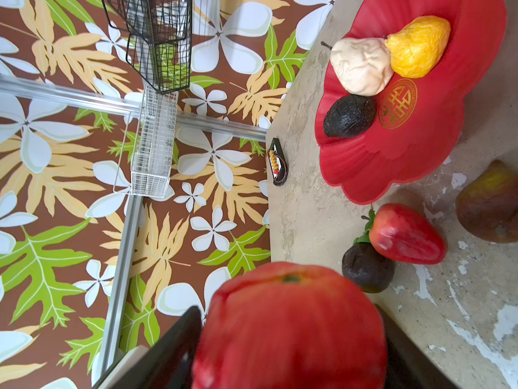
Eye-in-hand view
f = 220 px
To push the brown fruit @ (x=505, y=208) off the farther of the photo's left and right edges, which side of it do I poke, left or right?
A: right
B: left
A
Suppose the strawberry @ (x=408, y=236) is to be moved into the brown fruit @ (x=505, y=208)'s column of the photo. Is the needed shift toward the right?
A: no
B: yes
B
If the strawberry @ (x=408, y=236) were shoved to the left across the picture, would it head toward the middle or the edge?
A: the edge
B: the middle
B
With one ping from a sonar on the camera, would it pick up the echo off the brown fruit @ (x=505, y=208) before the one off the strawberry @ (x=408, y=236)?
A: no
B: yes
B
